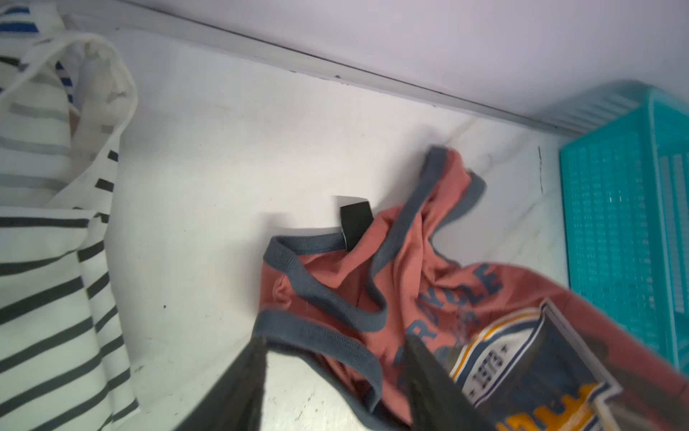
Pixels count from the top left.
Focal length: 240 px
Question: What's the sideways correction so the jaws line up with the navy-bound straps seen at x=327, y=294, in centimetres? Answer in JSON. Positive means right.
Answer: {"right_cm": -1.0}

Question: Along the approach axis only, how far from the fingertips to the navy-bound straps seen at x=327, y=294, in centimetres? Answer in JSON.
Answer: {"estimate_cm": 8.1}

